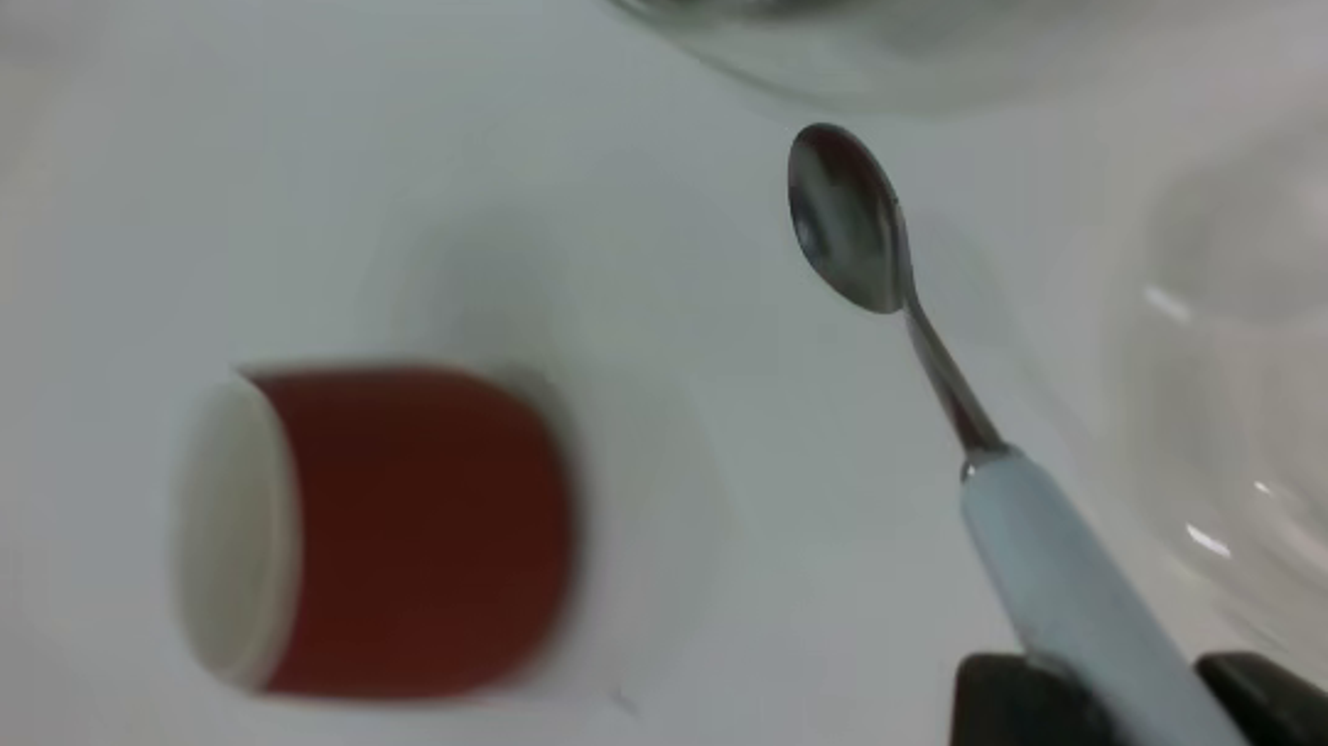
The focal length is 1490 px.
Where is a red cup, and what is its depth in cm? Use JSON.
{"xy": [376, 546], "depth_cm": 36.8}
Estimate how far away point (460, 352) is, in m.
0.467
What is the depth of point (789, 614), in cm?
34.8
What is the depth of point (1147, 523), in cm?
27.7
